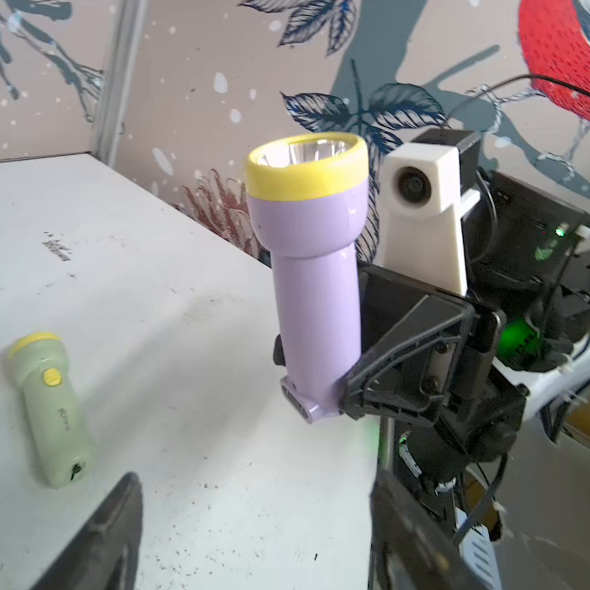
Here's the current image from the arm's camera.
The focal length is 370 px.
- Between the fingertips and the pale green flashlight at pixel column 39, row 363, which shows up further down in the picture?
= the fingertips
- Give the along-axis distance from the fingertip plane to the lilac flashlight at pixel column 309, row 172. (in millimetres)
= 58
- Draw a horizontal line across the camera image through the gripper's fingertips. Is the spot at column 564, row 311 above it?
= yep
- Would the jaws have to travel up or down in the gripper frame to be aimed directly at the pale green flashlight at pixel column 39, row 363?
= down
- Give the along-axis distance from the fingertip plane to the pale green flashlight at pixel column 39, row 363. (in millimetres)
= 184
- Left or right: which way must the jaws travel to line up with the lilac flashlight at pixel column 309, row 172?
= right
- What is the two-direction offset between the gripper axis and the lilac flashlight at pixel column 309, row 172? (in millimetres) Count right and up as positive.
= 18, 62
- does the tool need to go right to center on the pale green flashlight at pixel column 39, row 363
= nope
